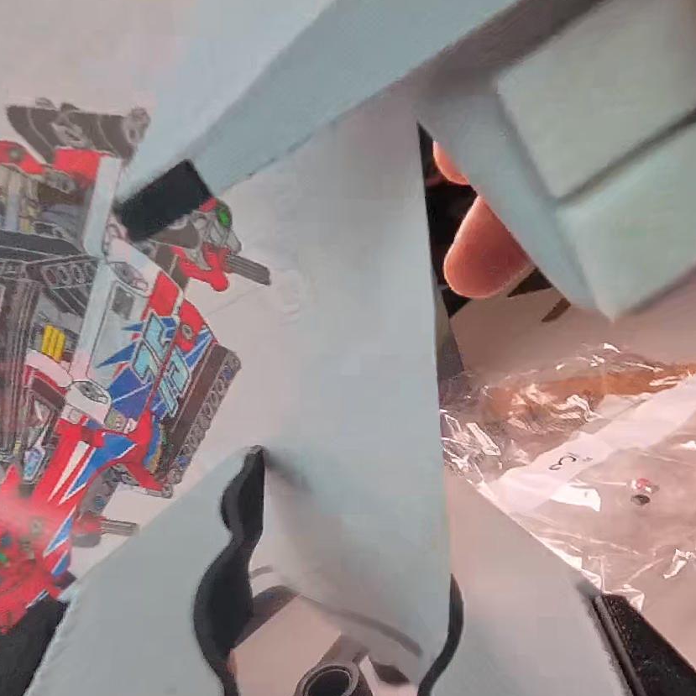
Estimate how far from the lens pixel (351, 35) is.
The image puts pixel (351, 35) at a depth of 82mm.
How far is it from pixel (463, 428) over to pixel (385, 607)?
The Euclidean distance from pixel (463, 428) to pixel (385, 607) measures 401mm.
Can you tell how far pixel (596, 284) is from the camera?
From where the picture was taken, pixel (596, 284) is about 96mm away.
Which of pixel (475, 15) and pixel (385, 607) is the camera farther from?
Depth comparison of pixel (475, 15) and pixel (385, 607): the farther is pixel (385, 607).
